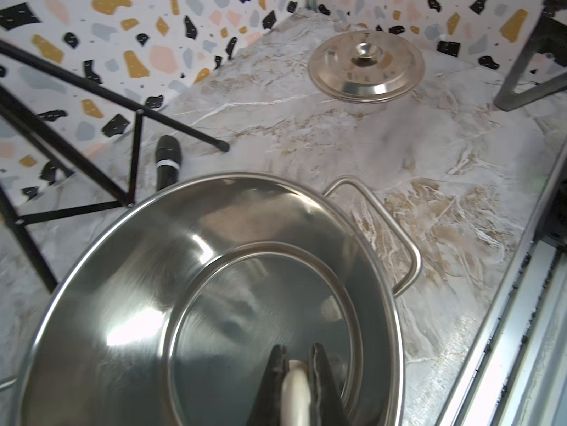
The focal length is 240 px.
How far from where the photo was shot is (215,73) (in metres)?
0.622

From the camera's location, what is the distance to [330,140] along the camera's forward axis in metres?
0.465

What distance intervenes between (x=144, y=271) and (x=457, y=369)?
0.373 m

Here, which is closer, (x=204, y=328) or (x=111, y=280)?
(x=111, y=280)

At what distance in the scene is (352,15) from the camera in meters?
0.709

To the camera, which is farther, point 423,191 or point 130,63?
point 130,63

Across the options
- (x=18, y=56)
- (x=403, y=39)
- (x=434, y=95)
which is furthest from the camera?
(x=403, y=39)

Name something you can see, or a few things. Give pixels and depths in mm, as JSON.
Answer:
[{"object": "cream spoon", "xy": [295, 387], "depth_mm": 71}, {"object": "steel pot", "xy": [129, 258], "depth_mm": 241}]

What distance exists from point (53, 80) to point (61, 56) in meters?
0.043

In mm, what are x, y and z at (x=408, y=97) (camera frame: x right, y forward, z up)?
(268, 498, 230)

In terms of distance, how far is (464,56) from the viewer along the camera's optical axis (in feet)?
1.919

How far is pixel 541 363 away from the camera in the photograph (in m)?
0.255

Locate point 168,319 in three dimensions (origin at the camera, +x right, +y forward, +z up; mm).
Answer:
(-148, 317, -130)

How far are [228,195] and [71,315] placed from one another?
0.514ft

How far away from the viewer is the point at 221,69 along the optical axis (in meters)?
0.628

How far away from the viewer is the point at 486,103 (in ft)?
1.523

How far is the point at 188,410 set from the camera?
11.17 inches

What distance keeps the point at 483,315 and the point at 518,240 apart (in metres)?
0.129
